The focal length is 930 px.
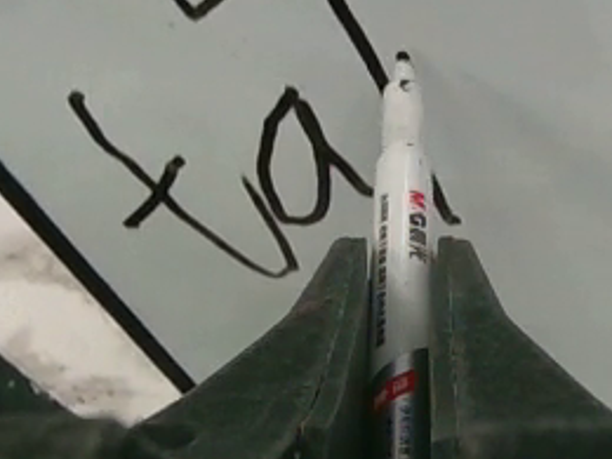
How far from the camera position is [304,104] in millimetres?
214

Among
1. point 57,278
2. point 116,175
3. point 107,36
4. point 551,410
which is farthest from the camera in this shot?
point 57,278

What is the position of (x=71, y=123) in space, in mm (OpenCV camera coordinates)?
(-53, -25, 223)

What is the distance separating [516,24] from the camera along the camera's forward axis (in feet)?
0.638

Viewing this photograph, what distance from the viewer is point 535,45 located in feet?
0.647

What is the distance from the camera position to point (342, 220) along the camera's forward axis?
23.6 cm

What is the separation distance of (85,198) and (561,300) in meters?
0.125

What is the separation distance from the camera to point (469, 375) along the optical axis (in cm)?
9.2

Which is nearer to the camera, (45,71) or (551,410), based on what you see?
(551,410)

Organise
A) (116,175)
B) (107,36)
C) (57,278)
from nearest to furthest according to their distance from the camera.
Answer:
(107,36), (116,175), (57,278)

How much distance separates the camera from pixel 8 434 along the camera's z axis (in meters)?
0.040

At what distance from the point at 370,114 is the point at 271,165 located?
1.12 inches

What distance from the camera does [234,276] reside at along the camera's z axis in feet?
0.824

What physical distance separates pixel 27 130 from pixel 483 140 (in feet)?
0.348

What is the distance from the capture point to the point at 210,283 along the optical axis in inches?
9.96

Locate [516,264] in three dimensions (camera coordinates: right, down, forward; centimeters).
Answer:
(5.5, 0.9, 23.9)

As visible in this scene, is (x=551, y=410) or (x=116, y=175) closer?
(x=551, y=410)

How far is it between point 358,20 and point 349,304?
0.098 meters

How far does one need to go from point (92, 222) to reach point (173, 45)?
0.057 metres

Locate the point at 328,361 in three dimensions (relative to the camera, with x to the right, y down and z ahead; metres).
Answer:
(0.003, 0.014, 0.099)

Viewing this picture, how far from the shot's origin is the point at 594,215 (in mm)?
226

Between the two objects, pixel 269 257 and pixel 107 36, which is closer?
pixel 107 36

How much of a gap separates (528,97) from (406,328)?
0.326 ft
